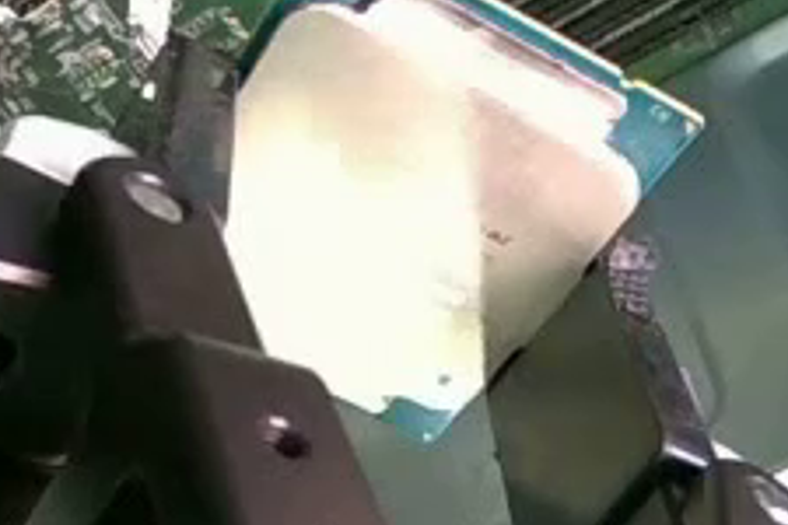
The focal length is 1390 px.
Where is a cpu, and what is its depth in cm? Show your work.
Location: (425, 194)
Edges: (236, 96), (568, 283)
Size in the image = √((568 - 236)² + (283 - 96)²) = 381 px
Physical size ≈ 4.2 cm
Distance = focal length · physical size / size in the image = 1390 · 4.2 / 381 = 15.3 cm
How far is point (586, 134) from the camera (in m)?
0.14
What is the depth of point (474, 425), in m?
0.29
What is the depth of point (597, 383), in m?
0.14
